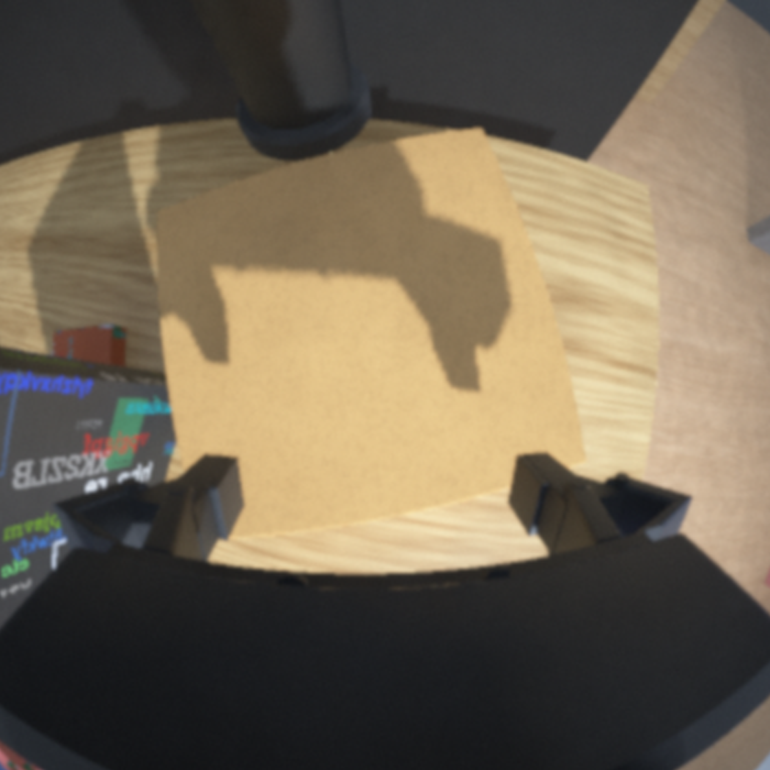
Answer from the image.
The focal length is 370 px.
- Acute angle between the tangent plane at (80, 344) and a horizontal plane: 0°
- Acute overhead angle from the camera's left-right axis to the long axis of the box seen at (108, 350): 2°
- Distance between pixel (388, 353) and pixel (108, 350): 16.9 centimeters
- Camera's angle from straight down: 2°
